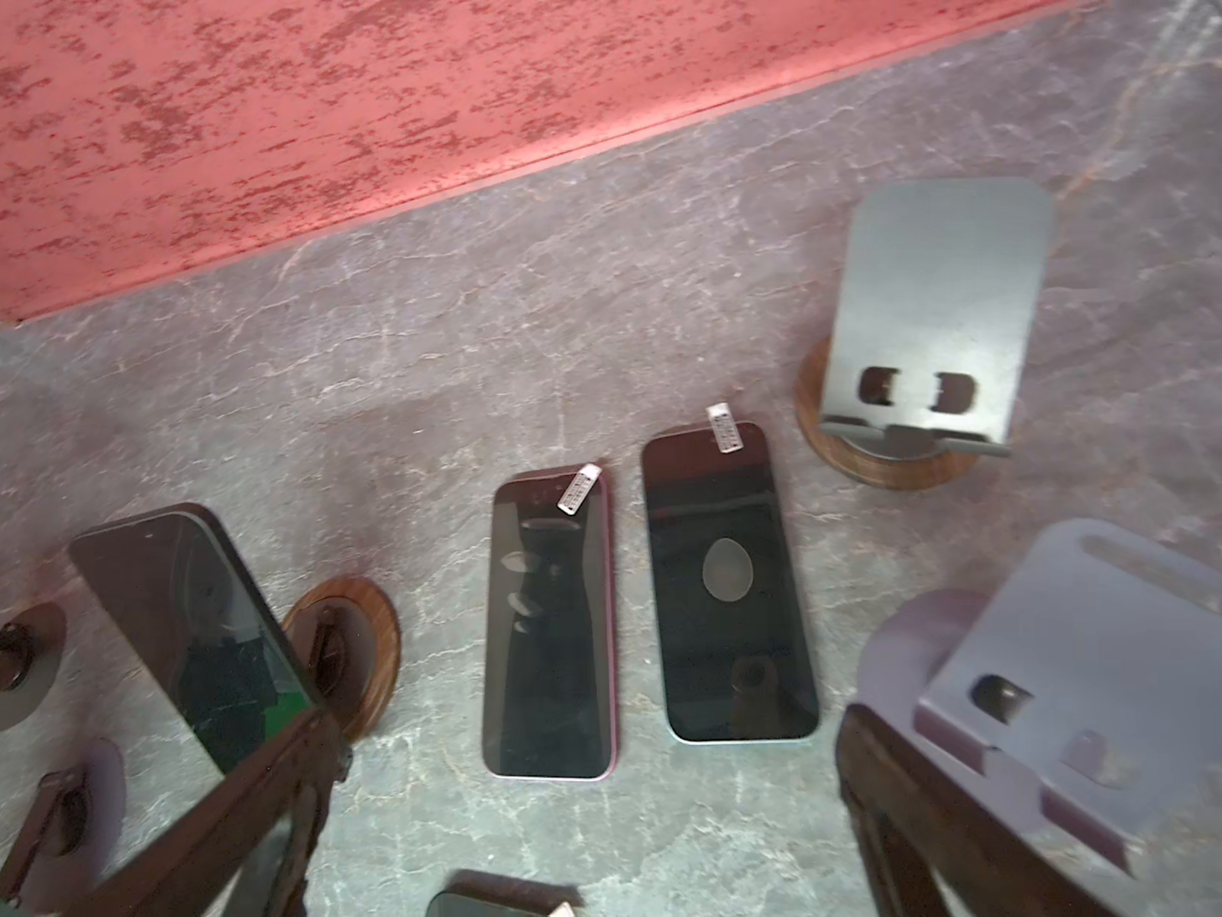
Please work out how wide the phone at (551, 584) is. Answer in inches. 2.7 in.
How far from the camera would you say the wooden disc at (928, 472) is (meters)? 0.254 m.
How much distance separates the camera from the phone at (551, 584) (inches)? 11.2 in.
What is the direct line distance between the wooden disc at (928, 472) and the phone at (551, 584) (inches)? 7.8 in.
